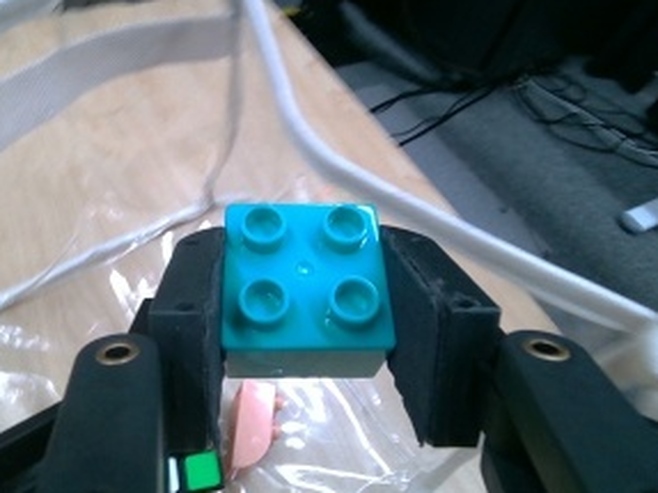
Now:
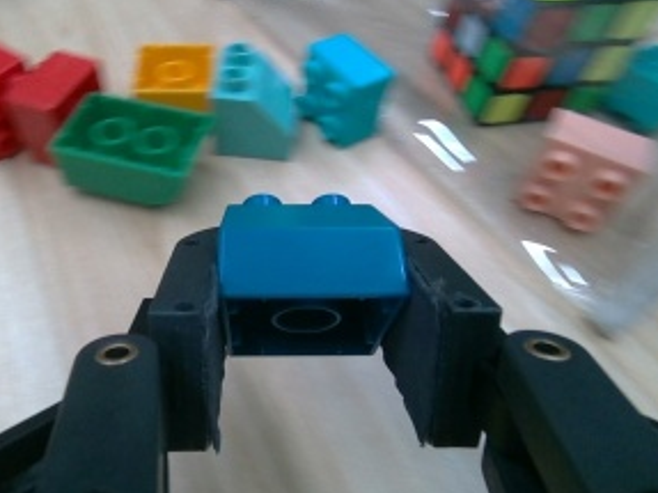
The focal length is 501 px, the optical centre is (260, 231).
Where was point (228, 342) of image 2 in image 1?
on the gripper
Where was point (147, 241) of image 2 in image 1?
out of view
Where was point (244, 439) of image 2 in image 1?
out of view
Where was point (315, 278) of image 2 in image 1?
moved
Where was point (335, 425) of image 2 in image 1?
out of view
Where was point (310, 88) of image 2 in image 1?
out of view
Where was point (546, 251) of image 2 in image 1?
out of view
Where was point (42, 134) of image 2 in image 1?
out of view
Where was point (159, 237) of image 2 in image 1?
out of view
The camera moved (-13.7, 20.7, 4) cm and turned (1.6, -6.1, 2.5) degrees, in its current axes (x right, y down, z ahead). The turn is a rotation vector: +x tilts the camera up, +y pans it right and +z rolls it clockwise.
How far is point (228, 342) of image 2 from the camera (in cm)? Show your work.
In image 1: it moves with the camera, so can't triangulate
Estimated depth ≈ 9.1 cm
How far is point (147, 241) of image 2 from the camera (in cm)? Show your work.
In image 1: out of view, so can't triangulate
Estimated depth ≈ 17.5 cm
